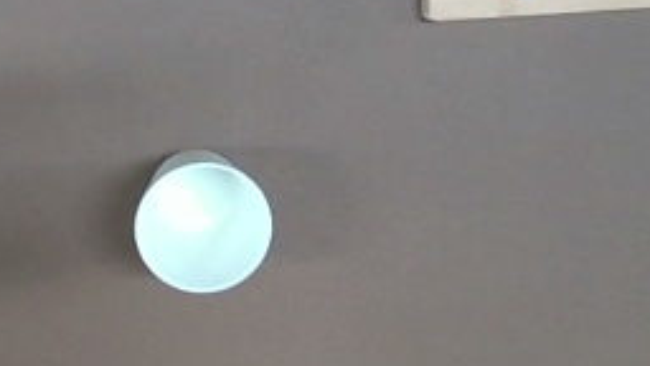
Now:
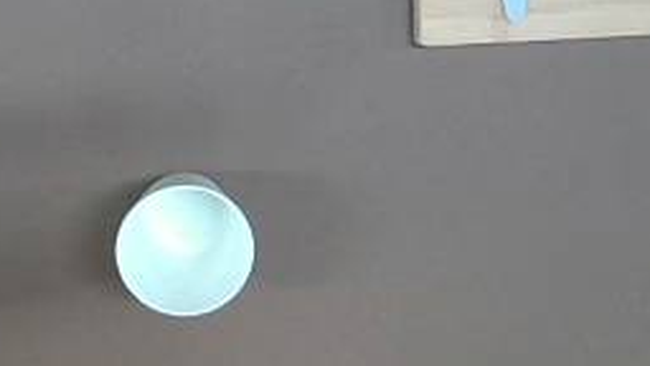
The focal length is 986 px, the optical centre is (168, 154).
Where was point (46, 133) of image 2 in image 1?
[58, 112]
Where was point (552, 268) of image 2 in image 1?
[556, 237]
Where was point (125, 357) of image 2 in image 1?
[138, 333]
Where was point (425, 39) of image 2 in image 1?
[433, 14]
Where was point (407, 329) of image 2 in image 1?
[415, 300]
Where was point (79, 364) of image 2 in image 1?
[93, 342]
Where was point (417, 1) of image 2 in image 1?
out of view
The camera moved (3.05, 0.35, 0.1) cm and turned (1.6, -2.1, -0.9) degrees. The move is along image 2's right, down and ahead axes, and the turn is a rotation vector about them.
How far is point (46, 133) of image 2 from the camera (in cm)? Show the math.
Match in image 1: (58, 112)
Lens distortion: small
Without the rotation = (58, 112) rotated by (-1.6, 2.1, 0.9) degrees = (95, 138)
Shift in x = 95 - 46 = 49 px
Pixels from centre = 95 - 168 = -73 px
Depth = (focal length * move right - pixels from centre * move ahead) / shift = (986 * 3.05 - (-73) * 0.1) / 49 = (3007.3 - (-7.3)) / 49 = 3014.6 / 49 = 61.5 cm
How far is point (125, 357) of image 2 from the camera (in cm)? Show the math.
Match in image 1: (138, 333)
Lens distortion: small
Without the rotation = (138, 333) rotated by (-1.6, 2.1, 0.9) degrees = (171, 361)
Shift in x = 171 - 125 = 46 px
Pixels from centre = 171 - 168 = 3 px
Depth = (focal length * move right - pixels from centre * move ahead) / shift = (986 * 3.05 - 3 * 0.1) / 46 = (3007.3 - 0.3) / 46 = 3007 / 46 = 65.4 cm
